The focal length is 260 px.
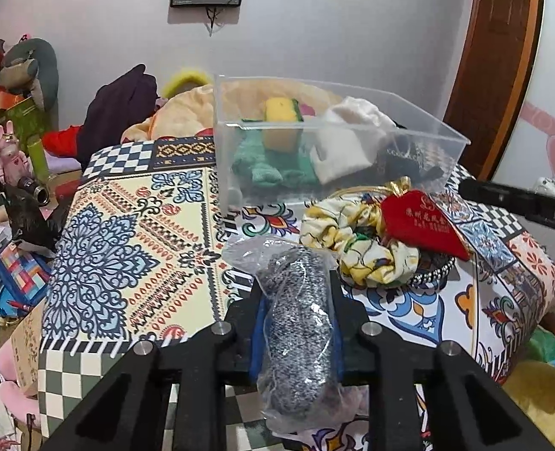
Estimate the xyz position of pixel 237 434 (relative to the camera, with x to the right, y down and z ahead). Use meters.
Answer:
(-0.022, 0.100, 0.095)

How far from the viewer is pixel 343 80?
1600 mm

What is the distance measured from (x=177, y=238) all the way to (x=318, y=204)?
0.109 meters

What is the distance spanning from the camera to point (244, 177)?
190 millimetres

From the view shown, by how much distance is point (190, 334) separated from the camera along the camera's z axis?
0.133 metres

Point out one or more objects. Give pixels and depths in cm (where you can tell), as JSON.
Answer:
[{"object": "yellow-green sponge", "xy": [283, 110], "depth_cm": 20.5}, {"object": "clear plastic bag", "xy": [297, 321]}, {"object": "white pouch", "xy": [349, 138], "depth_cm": 18.5}, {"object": "green cloth", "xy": [263, 168], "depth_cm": 18.8}, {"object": "clear plastic bin", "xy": [229, 159]}, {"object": "patterned cloth", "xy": [127, 236], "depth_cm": 17.9}]

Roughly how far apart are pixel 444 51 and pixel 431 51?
0.190 m

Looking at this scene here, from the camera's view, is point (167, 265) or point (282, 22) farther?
point (282, 22)

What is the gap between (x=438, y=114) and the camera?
6.536 ft

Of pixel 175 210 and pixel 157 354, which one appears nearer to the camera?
pixel 157 354

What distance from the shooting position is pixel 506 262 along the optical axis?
0.624 ft

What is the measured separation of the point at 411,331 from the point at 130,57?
1.717m

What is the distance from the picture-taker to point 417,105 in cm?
188.5

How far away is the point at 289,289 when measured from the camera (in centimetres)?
10.0

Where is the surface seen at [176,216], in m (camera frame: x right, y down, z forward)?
(-0.082, -0.006, 0.201)

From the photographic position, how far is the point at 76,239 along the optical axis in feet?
0.552

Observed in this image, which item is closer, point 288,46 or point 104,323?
point 104,323

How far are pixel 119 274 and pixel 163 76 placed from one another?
1.554 metres
